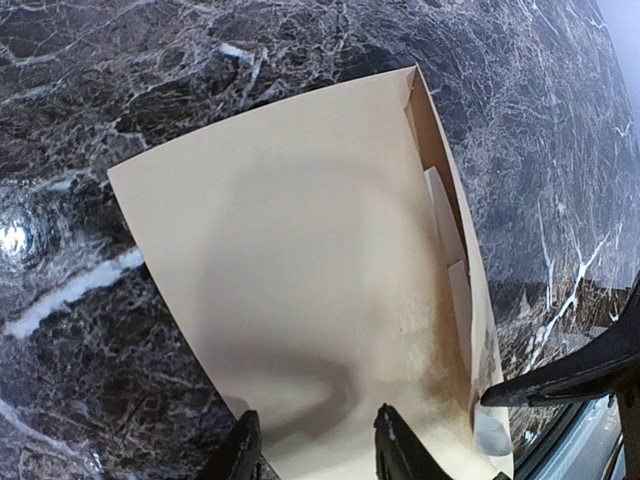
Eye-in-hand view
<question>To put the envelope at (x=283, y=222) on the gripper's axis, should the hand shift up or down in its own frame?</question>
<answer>up</answer>
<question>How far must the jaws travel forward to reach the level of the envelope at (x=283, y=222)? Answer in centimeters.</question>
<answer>approximately 3.0 cm</answer>
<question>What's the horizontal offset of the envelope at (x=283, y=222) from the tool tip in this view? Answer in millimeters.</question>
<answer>left: 11 mm</answer>
